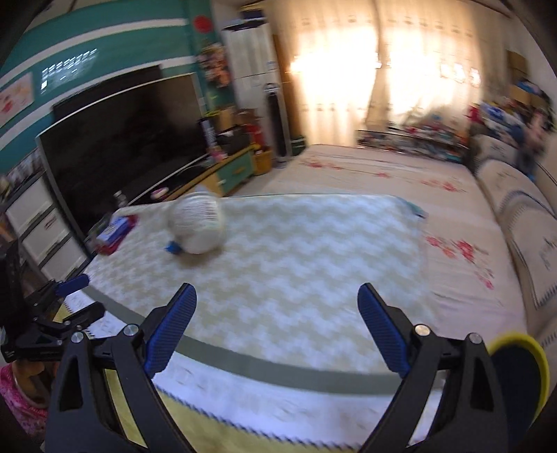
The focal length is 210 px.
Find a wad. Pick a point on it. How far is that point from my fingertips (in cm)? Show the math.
Where the fingertips would meet: at (278, 287), depth: about 12.9 cm
Wad: at (198, 223), depth: about 26.2 cm
Forward = object depth - fingertip depth = 26.2 - 12.9 = 13.3 cm
Right of the fingertips: about -10.1 cm
Down from the fingertips: about -4.3 cm
Total distance = sqrt(forward^2 + right^2 + down^2) = sqrt(13.3^2 + (-10.1)^2 + (-4.3)^2) = 17.2 cm
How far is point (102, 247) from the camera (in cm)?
34.8
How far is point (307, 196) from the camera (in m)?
0.330
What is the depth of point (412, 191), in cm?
125.7
